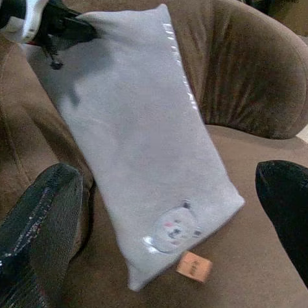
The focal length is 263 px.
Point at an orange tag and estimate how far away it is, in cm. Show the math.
Pixel: (195, 266)
Edge pixels: (180, 260), (209, 273)
Span in the image = √((209 − 180)² + (273 − 260)²) = 32 px
Physical span ≈ 5.4 cm
Distance from the camera = focal length × physical span / span in the image = 263 × 5.4 / 32 = 44.4 cm
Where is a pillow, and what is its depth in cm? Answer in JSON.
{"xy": [143, 147], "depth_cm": 44.9}
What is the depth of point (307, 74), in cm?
62.5
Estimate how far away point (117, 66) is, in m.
0.422
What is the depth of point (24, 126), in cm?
43.4
